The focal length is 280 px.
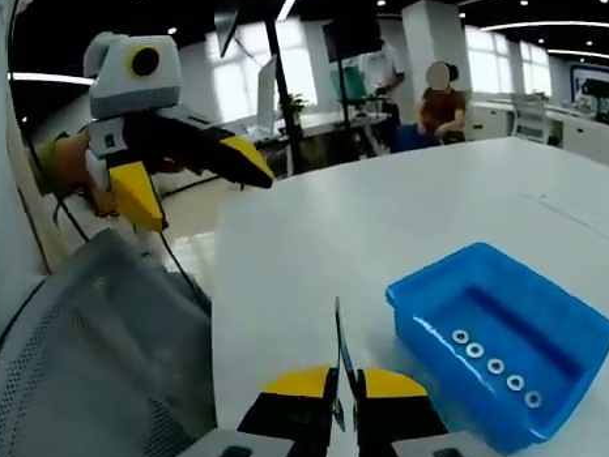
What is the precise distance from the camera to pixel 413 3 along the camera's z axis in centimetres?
279.6

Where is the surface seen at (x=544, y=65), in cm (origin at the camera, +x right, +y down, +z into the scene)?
(517.7, -379.7, 356.7)

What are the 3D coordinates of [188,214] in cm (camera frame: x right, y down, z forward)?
(-133.8, -15.8, 298.4)

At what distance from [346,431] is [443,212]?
0.366 m

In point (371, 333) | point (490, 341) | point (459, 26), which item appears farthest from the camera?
point (459, 26)

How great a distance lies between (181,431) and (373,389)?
0.207m

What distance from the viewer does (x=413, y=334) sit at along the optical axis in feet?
0.616

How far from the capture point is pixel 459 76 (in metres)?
3.061

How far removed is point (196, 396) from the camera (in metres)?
0.213

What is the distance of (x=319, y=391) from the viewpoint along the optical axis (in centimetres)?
7.8

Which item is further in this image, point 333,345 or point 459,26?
point 459,26

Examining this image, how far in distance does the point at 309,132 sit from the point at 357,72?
594mm

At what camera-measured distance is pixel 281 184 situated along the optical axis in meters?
0.712

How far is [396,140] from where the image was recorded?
206.3cm

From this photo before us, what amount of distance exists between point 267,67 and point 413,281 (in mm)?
834

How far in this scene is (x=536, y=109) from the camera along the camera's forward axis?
1.707m

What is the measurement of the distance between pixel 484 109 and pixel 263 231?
314.9 centimetres

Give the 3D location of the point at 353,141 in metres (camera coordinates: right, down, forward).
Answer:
(0.451, -0.830, 2.504)

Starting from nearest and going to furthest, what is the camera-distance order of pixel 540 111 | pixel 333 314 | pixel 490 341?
pixel 490 341, pixel 333 314, pixel 540 111

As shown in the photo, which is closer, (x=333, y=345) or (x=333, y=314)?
(x=333, y=345)

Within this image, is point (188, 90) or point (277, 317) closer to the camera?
point (277, 317)

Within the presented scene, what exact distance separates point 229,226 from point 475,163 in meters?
0.615

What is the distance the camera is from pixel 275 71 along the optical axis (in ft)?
2.291
